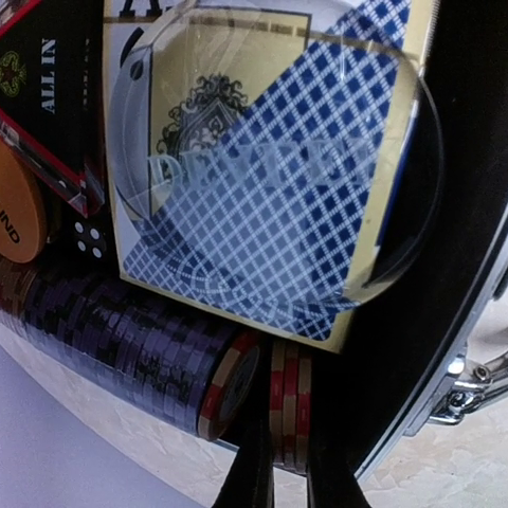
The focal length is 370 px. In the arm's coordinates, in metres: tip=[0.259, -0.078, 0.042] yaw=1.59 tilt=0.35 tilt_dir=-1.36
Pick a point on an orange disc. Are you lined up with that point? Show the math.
Orange disc: pixel (1, 193)
Spot straight below the gripper: (288, 439)
Offset right in the picture ≈ -0.092 m
Offset up in the picture ≈ 0.064 m
Picture right, in the arm's axes = (cos(yaw), sin(yaw)) = (cos(1.59), sin(1.59)) = (-0.019, 1.000)
Picture up, in the arm's axes = (-sin(yaw), cos(yaw)) = (-1.000, -0.019)
Move = offset right * picture right + offset up * picture up = -0.092 * (-0.019, 1.000) + 0.064 * (-1.000, -0.019) = (-0.062, -0.093) m
New position = tip + move = (0.259, -0.078) + (-0.062, -0.093) = (0.197, -0.171) m
Length of the move = sqrt((-0.062)^2 + (-0.093)^2) = 0.112 m
Lined up (within 0.02 m)? 0.112 >= 0.02, so no
